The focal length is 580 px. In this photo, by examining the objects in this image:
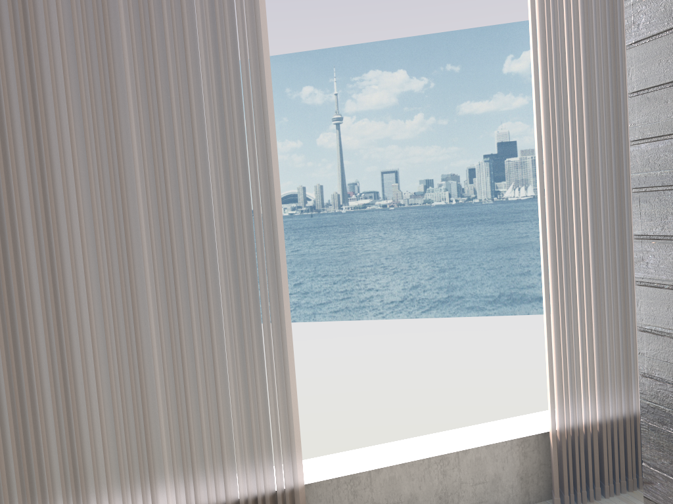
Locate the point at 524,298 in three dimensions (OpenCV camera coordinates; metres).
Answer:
(9.62, 2.41, 29.87)

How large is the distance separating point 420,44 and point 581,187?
2990 centimetres

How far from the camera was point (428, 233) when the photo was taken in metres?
30.6

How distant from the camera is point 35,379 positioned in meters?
1.59

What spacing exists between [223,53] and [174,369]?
3.03 ft

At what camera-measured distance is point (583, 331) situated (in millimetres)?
2104

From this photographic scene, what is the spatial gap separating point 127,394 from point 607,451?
1718 millimetres

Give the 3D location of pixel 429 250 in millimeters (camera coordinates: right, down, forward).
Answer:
(4897, -87, 30690)

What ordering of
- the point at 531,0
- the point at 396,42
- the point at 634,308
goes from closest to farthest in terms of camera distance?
the point at 531,0, the point at 634,308, the point at 396,42

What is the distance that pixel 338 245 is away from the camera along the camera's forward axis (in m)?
31.7

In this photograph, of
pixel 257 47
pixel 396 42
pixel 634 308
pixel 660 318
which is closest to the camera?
pixel 660 318

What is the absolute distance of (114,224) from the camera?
1.64 meters

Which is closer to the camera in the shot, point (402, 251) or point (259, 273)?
point (259, 273)

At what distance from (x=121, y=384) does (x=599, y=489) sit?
1.73 metres

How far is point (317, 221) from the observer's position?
1255 inches

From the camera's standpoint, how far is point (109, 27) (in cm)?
158

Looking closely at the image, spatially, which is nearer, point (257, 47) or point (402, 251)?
point (257, 47)

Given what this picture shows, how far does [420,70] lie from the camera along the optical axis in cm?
3001

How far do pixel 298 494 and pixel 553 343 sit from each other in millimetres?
1047

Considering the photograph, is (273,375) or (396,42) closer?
(273,375)

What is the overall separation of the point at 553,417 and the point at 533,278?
1146 inches

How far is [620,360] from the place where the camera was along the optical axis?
84.9 inches

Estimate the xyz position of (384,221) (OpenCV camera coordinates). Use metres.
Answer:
(2.54, -1.63, 31.07)
